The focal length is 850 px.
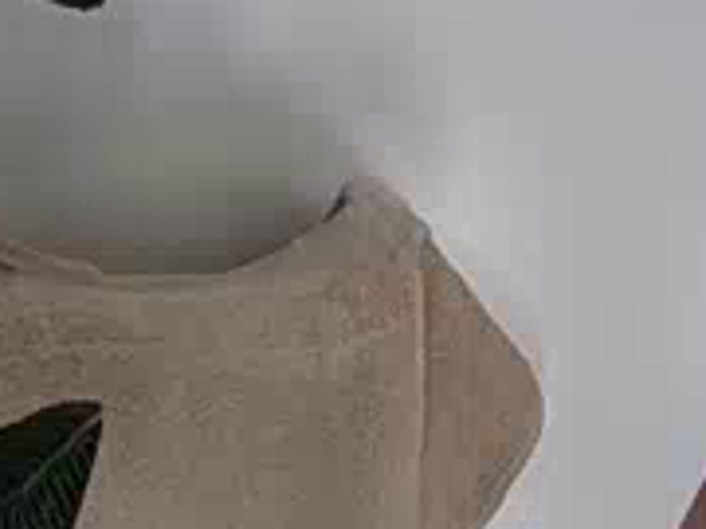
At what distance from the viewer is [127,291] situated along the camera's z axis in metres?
0.262

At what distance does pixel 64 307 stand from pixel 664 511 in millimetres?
423

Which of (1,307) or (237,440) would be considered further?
(237,440)

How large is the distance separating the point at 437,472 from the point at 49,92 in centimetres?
24.7

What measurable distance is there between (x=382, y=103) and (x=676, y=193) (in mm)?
172

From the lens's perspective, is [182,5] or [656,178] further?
[656,178]

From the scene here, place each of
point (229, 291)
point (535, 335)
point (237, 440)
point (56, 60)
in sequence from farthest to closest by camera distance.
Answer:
point (535, 335) > point (237, 440) > point (229, 291) > point (56, 60)

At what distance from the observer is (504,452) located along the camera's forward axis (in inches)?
16.17

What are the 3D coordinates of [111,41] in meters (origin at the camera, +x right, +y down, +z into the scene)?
(-0.067, -0.063, 0.240)

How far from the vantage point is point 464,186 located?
32.4 cm

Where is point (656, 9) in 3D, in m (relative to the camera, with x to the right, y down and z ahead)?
(0.121, -0.101, 0.322)

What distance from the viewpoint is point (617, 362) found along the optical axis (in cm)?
43.2

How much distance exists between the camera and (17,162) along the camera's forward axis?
24.7 cm

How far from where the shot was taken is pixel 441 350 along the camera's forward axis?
357mm

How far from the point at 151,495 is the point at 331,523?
0.077m

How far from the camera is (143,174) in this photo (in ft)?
0.869

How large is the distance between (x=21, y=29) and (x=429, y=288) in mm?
173

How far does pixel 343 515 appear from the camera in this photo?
14.08 inches

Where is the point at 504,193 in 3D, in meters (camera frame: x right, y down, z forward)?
(0.061, -0.028, 0.336)

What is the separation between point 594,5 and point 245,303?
169mm

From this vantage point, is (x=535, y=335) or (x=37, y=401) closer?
(x=37, y=401)

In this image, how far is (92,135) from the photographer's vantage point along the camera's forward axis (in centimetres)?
25.2

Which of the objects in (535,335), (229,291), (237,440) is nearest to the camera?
(229,291)
